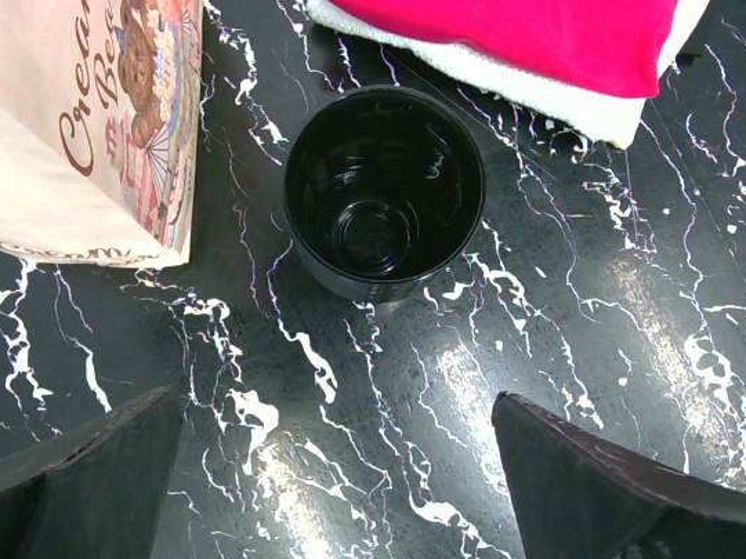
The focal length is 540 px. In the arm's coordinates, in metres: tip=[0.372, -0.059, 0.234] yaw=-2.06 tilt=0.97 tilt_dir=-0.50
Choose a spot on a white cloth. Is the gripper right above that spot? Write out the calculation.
White cloth: at (608, 118)
Spot straight below the gripper: (338, 396)
Gap right in the picture: about 0.177 m
Gap up in the picture: about 0.187 m
Picture right, in the arm's axes = (cos(yaw), sin(yaw)) = (cos(-2.06), sin(-2.06)) = (-0.470, -0.883)
Picture up, in the arm's axes = (-sin(yaw), cos(yaw)) = (0.883, -0.470)
Move = gap right * picture right + gap up * picture up = 0.177 * (-0.470, -0.883) + 0.187 * (0.883, -0.470) = (0.082, -0.244) m
Goal = tip + move = (0.372, -0.059) + (0.082, -0.244) = (0.454, -0.303) m
Distance to move = sqrt(0.082^2 + (-0.244)^2) = 0.257 m
Lined up (within 0.02 m)? 0.257 >= 0.02, so no
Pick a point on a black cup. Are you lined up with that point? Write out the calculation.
Black cup: at (383, 173)
Spot straight below the gripper: (338, 396)
Gap right in the picture: about 0.023 m
Gap up in the picture: about 0.125 m
Picture right, in the arm's axes = (cos(yaw), sin(yaw)) = (cos(-2.06), sin(-2.06)) = (-0.470, -0.883)
Picture up, in the arm's axes = (-sin(yaw), cos(yaw)) = (0.883, -0.470)
Move = gap right * picture right + gap up * picture up = 0.023 * (-0.470, -0.883) + 0.125 * (0.883, -0.470) = (0.100, -0.079) m
Goal = tip + move = (0.372, -0.059) + (0.100, -0.079) = (0.472, -0.138) m
Distance to move = sqrt(0.100^2 + (-0.079)^2) = 0.127 m
Lined up (within 0.02 m)? 0.127 >= 0.02, so no
